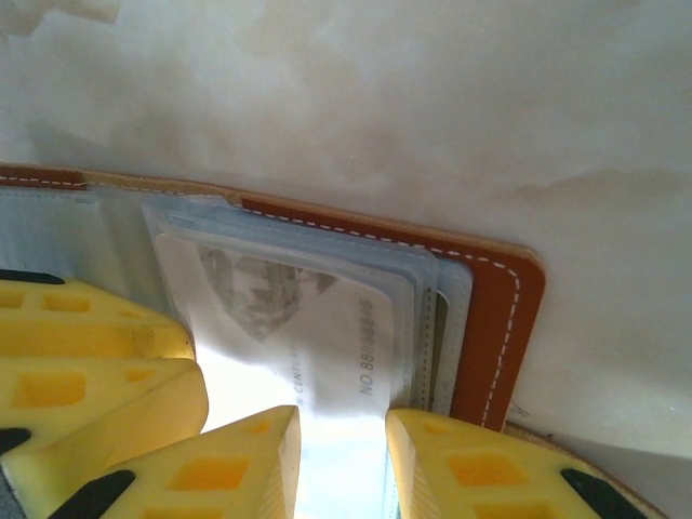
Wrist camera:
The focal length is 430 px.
deeper object, the surface at column 194, row 278 vs the surface at column 98, row 412:
The surface at column 194, row 278
the surface at column 452, row 449 depth value:
7 cm
camera range gap the surface at column 165, row 282 over the surface at column 667, row 306:
3 cm
the surface at column 328, row 288 range from camera:
8 cm
the surface at column 423, row 397 z distance from camera:
8 cm
